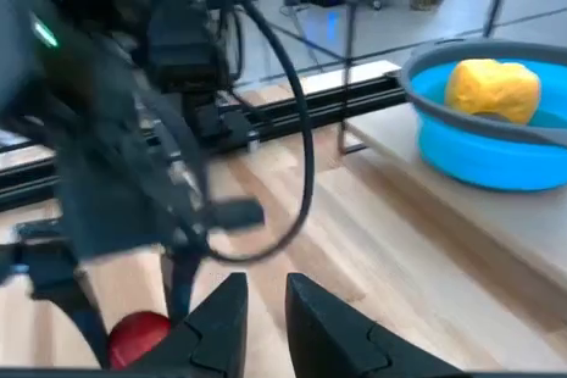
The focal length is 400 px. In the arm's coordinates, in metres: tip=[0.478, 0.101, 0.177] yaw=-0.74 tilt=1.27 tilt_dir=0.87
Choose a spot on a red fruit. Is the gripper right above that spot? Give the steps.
Red fruit: at (140, 329)
Where the gripper would land: below the picture
Gap right in the picture ≈ -0.081 m
Gap up in the picture ≈ 0.077 m
Picture right, in the arm's axes = (cos(yaw), sin(yaw)) = (cos(-0.74), sin(-0.74)) = (0.738, -0.674)
Picture up, in the arm's axes = (-sin(yaw), cos(yaw)) = (0.674, 0.738)
Move = gap right × picture right + gap up × picture up = -0.081 × (0.738, -0.674) + 0.077 × (0.674, 0.738) = (-0.008, 0.111) m
Goal = tip + move = (0.478, 0.101) + (-0.008, 0.111) = (0.470, 0.212) m
Length of the move = √((-0.008)² + 0.111²) = 0.111 m
Lined up (within 0.02 m)? 0.111 ≥ 0.02, so no
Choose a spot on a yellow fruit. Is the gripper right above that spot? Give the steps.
Yellow fruit: at (493, 87)
Where the gripper would land: below the picture
Gap right in the picture ≈ 0.219 m
Gap up in the picture ≈ 0.281 m
Picture right, in the arm's axes = (cos(yaw), sin(yaw)) = (cos(-0.74), sin(-0.74)) = (0.738, -0.674)
Picture up, in the arm's axes = (-sin(yaw), cos(yaw)) = (0.674, 0.738)
Move = gap right × picture right + gap up × picture up = 0.219 × (0.738, -0.674) + 0.281 × (0.674, 0.738) = (0.351, 0.060) m
Goal = tip + move = (0.478, 0.101) + (0.351, 0.060) = (0.829, 0.161) m
Length of the move = √(0.351² + 0.060²) = 0.356 m
Lined up (within 0.02 m)? 0.356 ≥ 0.02, so no
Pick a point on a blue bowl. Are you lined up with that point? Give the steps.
Blue bowl: at (493, 162)
Where the gripper would land: below the picture
Gap right in the picture ≈ 0.194 m
Gap up in the picture ≈ 0.211 m
Picture right, in the arm's axes = (cos(yaw), sin(yaw)) = (cos(-0.74), sin(-0.74)) = (0.738, -0.674)
Picture up, in the arm's axes = (-sin(yaw), cos(yaw)) = (0.674, 0.738)
Move = gap right × picture right + gap up × picture up = 0.194 × (0.738, -0.674) + 0.211 × (0.674, 0.738) = (0.285, 0.025) m
Goal = tip + move = (0.478, 0.101) + (0.285, 0.025) = (0.763, 0.126) m
Length of the move = √(0.285² + 0.025²) = 0.286 m
Lined up (within 0.02 m)? 0.286 ≥ 0.02, so no
